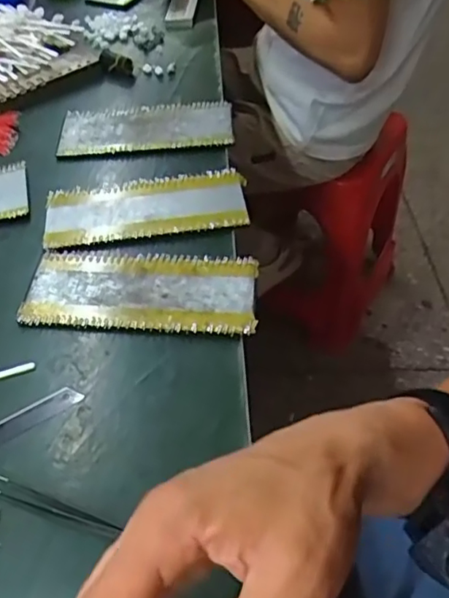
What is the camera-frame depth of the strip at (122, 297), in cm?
49.2
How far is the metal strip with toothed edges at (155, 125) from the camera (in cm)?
65.2
